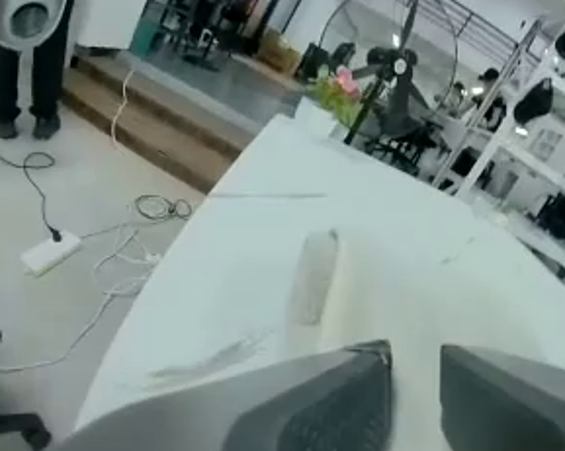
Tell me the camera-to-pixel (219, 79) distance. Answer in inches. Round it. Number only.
113

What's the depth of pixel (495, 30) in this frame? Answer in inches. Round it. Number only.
183

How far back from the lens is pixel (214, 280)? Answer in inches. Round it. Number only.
8

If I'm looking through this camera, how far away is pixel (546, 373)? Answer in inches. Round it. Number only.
2

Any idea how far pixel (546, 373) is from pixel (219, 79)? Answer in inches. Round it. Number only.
128

